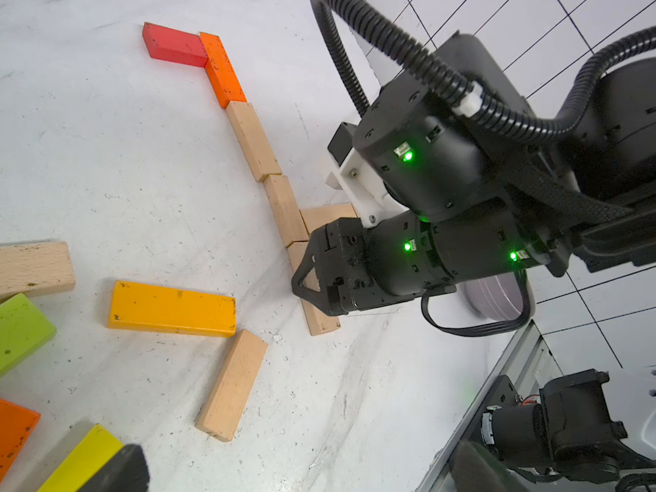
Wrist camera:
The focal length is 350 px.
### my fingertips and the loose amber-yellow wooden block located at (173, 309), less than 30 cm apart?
Yes.

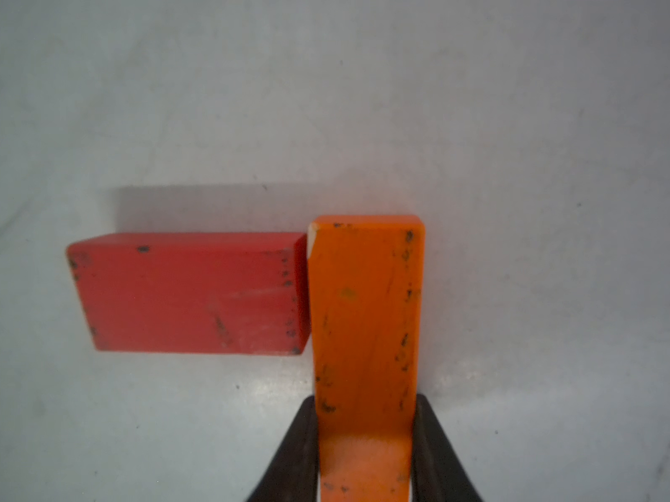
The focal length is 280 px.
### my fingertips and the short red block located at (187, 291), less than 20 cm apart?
Yes.

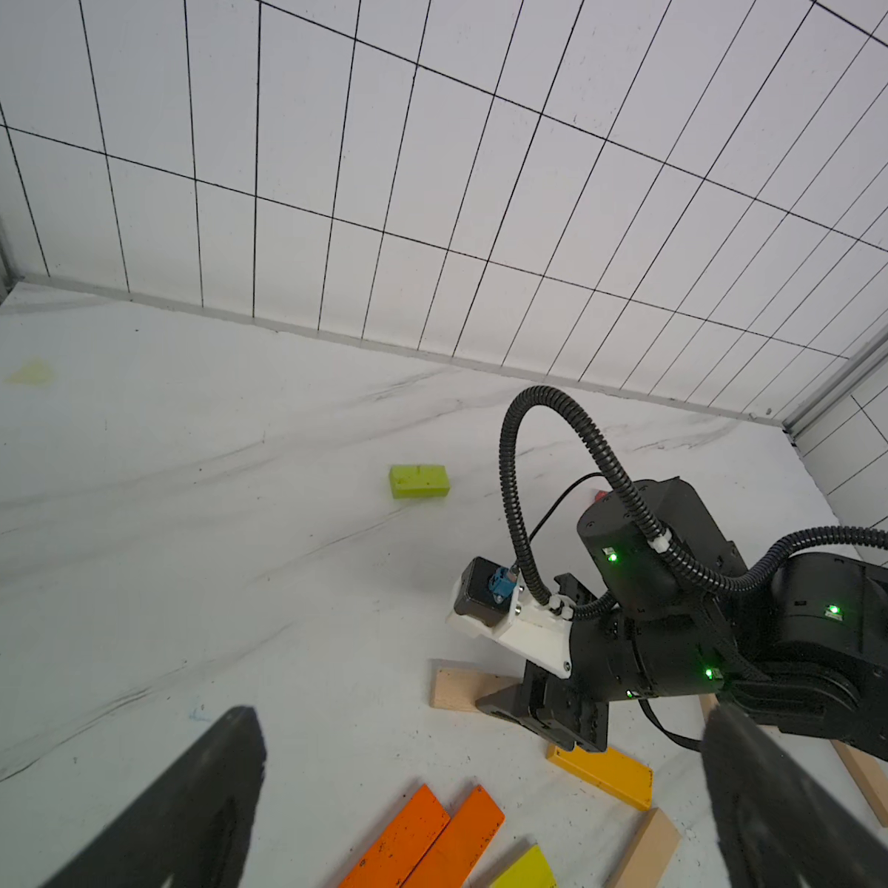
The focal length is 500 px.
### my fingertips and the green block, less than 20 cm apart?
No.

